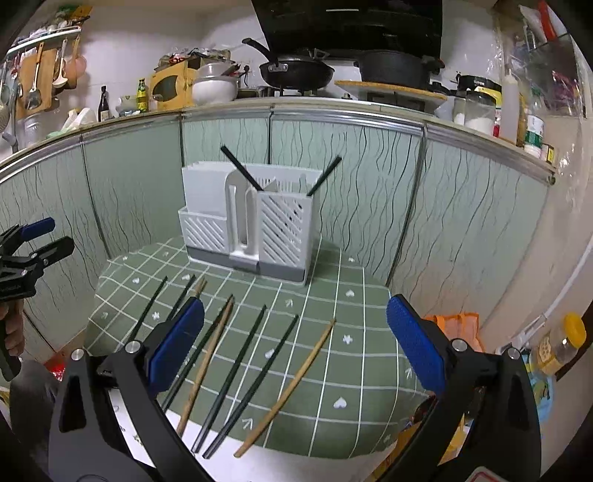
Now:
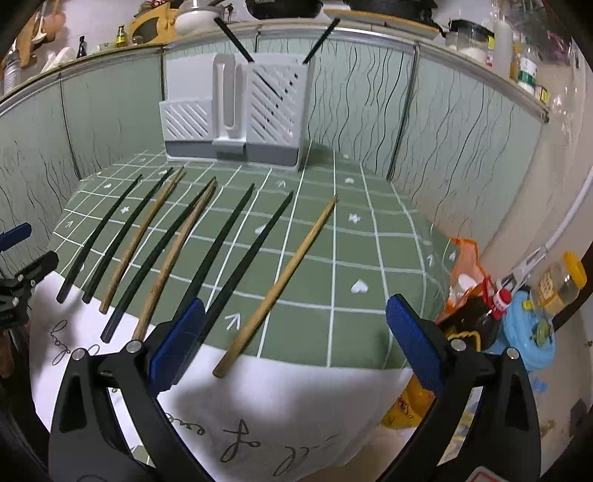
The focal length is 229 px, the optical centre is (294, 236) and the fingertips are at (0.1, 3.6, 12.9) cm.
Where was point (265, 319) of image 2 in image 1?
[270, 423]
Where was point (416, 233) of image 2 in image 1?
[398, 352]
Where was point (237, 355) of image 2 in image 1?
[250, 444]
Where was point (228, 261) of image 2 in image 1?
[244, 380]
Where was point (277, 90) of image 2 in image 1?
[284, 219]
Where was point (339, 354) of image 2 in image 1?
[318, 448]
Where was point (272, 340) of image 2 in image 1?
[274, 437]
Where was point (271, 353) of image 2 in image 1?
[272, 445]
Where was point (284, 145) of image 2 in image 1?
[292, 266]
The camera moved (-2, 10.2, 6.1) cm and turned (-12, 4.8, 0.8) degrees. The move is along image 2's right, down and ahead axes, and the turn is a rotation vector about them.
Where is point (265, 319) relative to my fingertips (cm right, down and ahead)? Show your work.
Same point in image 1: (270, 423)
Lens distortion: too large to triangulate
Estimated depth ~ 16.4 cm
Right of the camera ~ -2.1 cm
Down from the camera ~ 6.2 cm
From the fingertips = (right, down, depth) - fingertips = (-2.1, 6.2, 16.4) - (0.1, 3.6, 12.9) = (-2.2, 2.6, 3.5) cm
Is that point where the fingertips would close? no
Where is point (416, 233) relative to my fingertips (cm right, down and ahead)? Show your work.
Same point in image 1: (398, 352)
Lens distortion: too large to triangulate
Estimated depth ~ 24.4 cm
Right of the camera ~ 14.6 cm
Down from the camera ~ -0.4 cm
From the fingertips = (right, down, depth) - fingertips = (14.6, -0.4, 24.4) - (0.1, 3.6, 12.9) = (14.5, -4.0, 11.5) cm
Is that point where the fingertips would close? no
